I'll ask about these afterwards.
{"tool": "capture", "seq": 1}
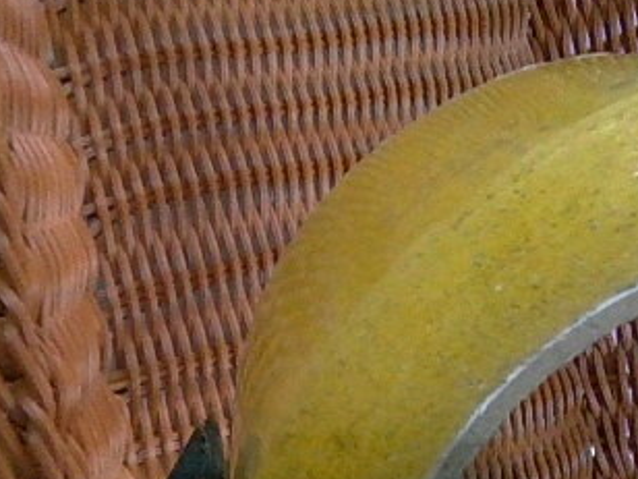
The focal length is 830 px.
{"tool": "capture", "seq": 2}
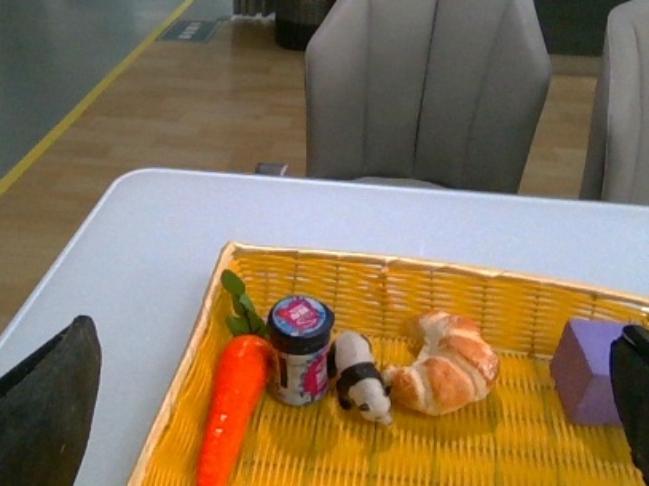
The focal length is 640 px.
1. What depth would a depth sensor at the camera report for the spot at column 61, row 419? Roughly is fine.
Approximately 85 mm.
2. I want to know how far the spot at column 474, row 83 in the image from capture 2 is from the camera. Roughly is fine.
Approximately 1088 mm.
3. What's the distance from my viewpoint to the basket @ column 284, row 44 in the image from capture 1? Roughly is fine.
Approximately 250 mm.
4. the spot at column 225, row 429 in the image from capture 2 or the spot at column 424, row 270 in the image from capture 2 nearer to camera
The spot at column 225, row 429 in the image from capture 2.
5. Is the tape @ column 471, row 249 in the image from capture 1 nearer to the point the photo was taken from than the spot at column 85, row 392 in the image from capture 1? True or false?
True.
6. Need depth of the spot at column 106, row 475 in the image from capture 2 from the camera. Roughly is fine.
Approximately 459 mm.
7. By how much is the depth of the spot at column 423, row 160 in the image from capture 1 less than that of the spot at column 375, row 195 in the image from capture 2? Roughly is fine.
742 mm.
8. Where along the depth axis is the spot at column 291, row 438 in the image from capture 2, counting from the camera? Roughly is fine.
Approximately 484 mm.
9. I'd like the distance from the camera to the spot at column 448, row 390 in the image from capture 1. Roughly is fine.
Approximately 72 mm.
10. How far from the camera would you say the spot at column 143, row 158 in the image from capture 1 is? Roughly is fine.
Approximately 223 mm.
